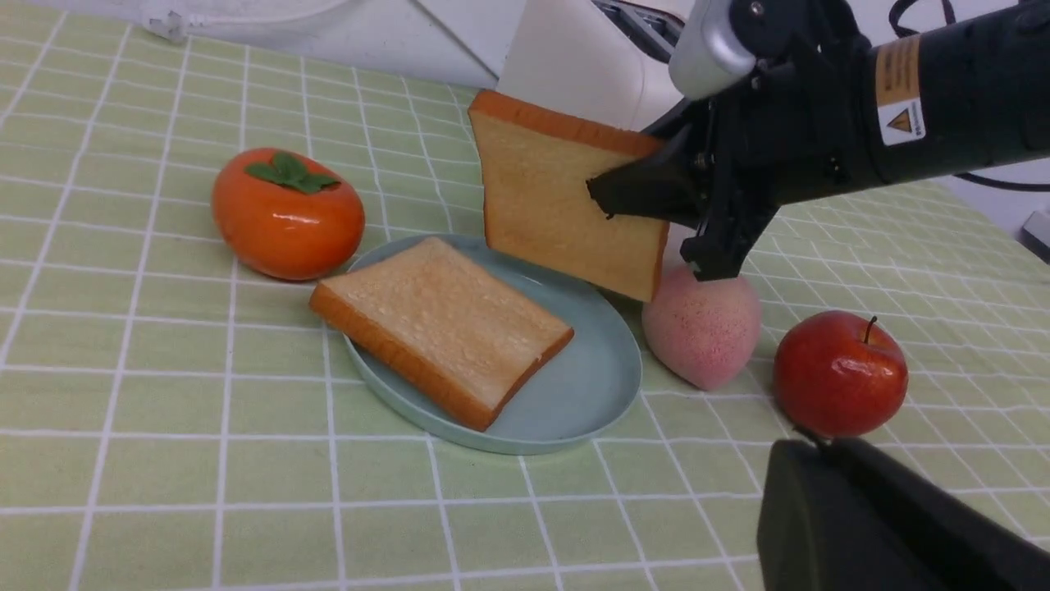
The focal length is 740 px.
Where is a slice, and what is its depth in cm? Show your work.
Location: (464, 337)
Endpoints: (371, 265), (525, 383)
Apparent size = √((525 − 371)² + (383 − 265)²) = 194 px
Physical size ≈ 10.9 cm
Distance from the camera = focal length × physical size ÷ apparent size = 740 × 10.9 ÷ 194 = 41.6 cm
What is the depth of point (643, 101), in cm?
44.8
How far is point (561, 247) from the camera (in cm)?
45.0
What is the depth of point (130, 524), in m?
0.288
